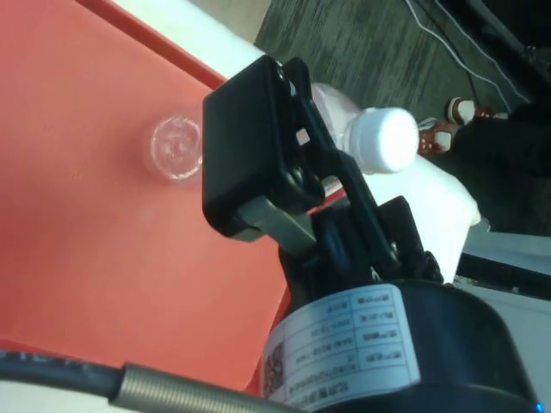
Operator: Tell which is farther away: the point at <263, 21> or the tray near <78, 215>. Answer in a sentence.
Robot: Between the point at <263, 21> and the tray near <78, 215>, the object deeper in the scene is the point at <263, 21>.
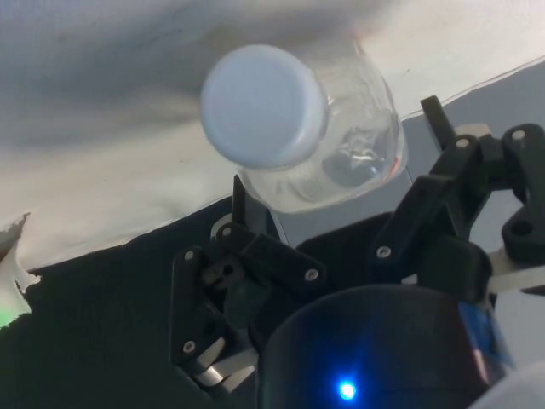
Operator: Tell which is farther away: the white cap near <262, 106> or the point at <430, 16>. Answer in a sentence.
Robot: Between the white cap near <262, 106> and the point at <430, 16>, the object deeper in the scene is the point at <430, 16>.
